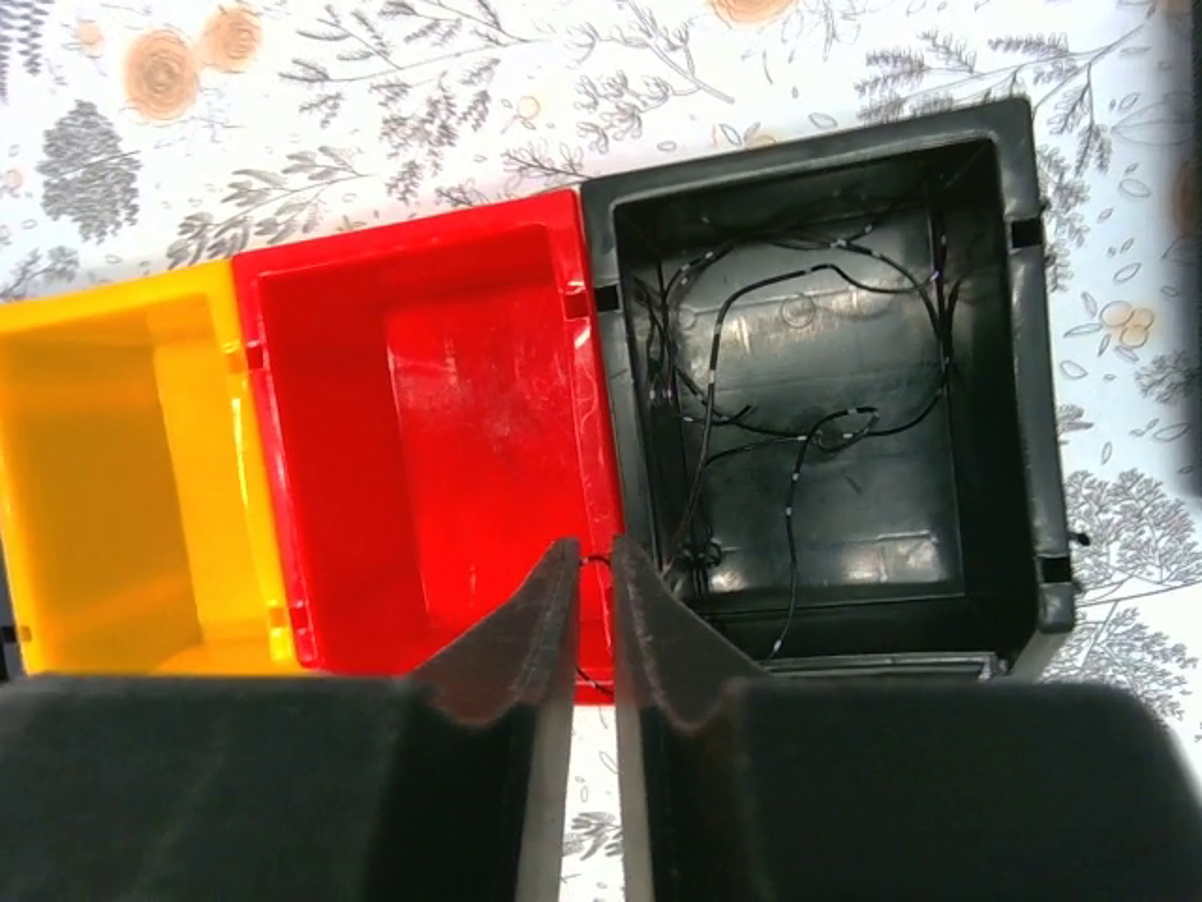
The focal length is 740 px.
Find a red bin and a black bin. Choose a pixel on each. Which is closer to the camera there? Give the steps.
Red bin: pixel (427, 374), depth ~ 31.2 cm
Black bin: pixel (898, 356), depth ~ 26.8 cm
Depths: 26.8 < 31.2
Answer: black bin
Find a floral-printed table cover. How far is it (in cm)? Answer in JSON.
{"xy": [177, 132], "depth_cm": 33.0}
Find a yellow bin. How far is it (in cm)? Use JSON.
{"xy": [136, 515], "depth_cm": 32.2}
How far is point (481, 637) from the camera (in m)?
0.092
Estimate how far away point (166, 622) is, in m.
0.333
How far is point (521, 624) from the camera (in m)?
0.096
